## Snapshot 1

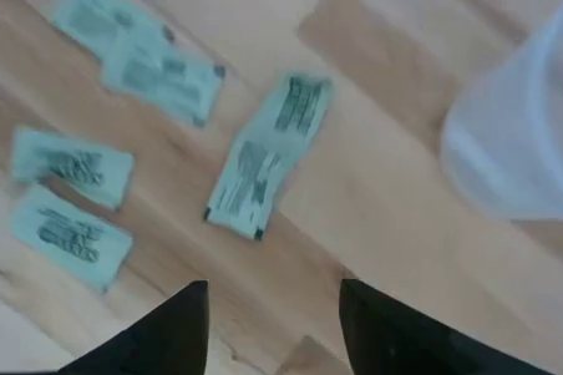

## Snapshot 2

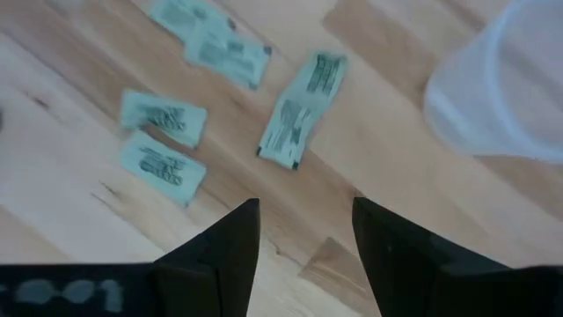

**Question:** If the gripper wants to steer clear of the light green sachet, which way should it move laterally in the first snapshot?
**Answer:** right

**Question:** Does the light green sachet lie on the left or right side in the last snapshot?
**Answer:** left

